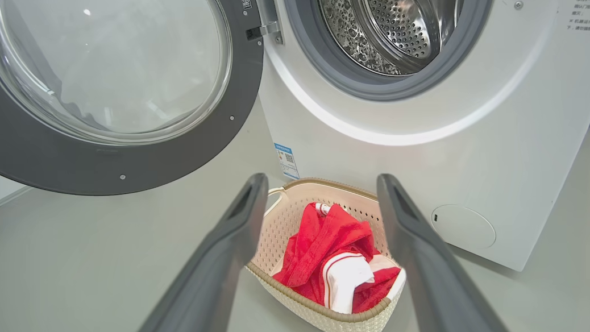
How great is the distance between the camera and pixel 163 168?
1.565 ft

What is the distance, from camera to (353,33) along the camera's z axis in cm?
45.0

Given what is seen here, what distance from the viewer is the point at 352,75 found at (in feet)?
1.601

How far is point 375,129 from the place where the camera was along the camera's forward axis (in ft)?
1.671

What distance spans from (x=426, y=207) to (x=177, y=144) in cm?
45.3

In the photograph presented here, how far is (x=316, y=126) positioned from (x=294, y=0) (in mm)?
241

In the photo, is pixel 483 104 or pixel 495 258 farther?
pixel 495 258

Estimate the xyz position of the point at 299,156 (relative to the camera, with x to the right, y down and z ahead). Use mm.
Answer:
(9, -24, 706)

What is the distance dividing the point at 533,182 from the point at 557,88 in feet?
0.436

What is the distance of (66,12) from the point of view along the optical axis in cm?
30.0

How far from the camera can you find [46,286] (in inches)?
27.01

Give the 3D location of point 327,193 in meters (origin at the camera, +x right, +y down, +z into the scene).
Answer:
(0.064, 0.055, 0.571)

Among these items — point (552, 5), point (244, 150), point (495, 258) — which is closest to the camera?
point (552, 5)

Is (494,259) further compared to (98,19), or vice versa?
(494,259)

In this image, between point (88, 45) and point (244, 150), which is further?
point (244, 150)

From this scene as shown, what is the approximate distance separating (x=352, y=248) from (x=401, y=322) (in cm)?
14.3

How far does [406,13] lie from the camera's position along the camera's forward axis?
379 millimetres

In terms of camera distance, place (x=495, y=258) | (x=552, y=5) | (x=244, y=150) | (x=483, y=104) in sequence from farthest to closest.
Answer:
(x=244, y=150) → (x=495, y=258) → (x=483, y=104) → (x=552, y=5)

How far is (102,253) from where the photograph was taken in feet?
2.438

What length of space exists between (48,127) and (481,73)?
55.6 centimetres

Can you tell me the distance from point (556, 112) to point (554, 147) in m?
0.046

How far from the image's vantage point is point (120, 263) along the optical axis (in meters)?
0.704

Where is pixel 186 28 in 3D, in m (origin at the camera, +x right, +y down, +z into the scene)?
(-0.141, -0.178, 0.360)
